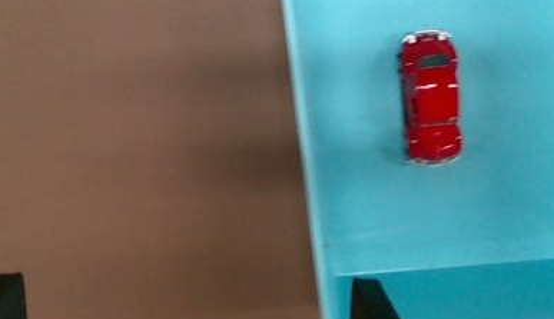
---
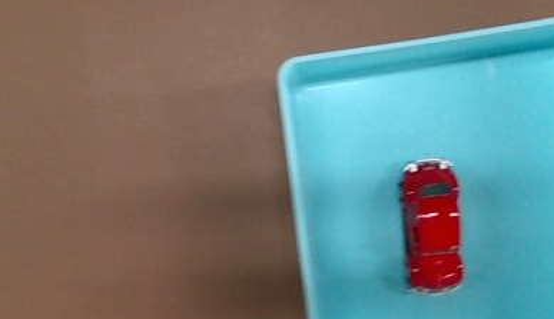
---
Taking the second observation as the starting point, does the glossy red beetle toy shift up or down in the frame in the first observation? up
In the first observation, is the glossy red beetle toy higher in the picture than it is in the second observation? yes
